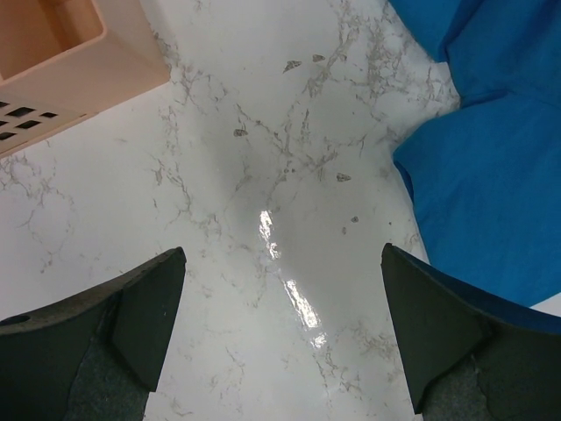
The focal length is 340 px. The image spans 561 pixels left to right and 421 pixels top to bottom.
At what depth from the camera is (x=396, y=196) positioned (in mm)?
264

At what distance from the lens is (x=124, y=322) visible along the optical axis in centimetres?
9.4

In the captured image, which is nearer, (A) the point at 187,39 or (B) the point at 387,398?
(A) the point at 187,39

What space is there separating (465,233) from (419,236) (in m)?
0.034

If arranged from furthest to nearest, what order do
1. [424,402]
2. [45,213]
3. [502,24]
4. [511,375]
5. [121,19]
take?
[45,213] > [502,24] > [121,19] > [424,402] > [511,375]

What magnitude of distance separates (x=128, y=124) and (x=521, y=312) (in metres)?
0.272

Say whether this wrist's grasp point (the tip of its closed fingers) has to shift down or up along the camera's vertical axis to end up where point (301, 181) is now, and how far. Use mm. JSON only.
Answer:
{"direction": "up", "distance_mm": 41}

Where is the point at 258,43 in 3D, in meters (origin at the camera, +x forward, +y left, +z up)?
(0.254, 0.020, 0.125)

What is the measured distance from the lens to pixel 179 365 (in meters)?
0.288

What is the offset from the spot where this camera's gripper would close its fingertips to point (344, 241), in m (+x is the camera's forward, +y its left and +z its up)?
(0.120, -0.048, -0.005)

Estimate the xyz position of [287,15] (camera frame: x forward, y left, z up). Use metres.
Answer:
(0.250, -0.002, 0.144)

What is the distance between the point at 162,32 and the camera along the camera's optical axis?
25.5 cm

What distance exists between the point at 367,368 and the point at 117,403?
23.7cm

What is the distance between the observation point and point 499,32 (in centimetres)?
23.9

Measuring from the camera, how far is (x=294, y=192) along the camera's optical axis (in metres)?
0.266

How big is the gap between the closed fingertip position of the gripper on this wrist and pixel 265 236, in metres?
0.123

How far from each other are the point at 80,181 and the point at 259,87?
0.527ft

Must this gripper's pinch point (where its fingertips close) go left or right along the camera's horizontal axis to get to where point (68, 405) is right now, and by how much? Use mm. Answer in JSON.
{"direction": "left", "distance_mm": 44}

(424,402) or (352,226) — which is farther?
(352,226)

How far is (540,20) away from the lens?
0.238 m

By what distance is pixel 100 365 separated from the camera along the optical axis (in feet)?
0.268

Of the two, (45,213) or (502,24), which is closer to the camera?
(502,24)

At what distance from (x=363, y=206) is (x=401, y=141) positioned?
0.056 metres

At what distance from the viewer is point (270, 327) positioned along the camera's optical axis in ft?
0.922

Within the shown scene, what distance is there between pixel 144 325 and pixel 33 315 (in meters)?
0.033

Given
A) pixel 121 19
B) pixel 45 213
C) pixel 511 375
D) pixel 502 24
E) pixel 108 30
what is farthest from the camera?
pixel 45 213

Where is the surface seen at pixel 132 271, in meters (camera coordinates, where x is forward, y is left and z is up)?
(0.113, 0.051, -0.020)
